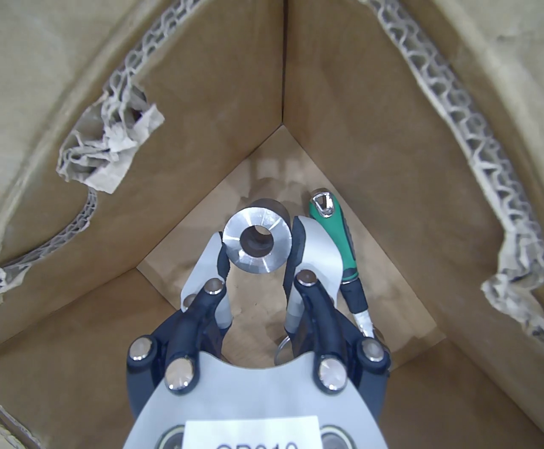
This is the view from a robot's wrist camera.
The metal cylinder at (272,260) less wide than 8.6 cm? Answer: yep
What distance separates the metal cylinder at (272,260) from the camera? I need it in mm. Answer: 111 mm
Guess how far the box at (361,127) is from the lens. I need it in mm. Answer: 84 mm
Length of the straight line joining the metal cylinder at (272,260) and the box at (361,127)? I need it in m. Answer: 0.08 m
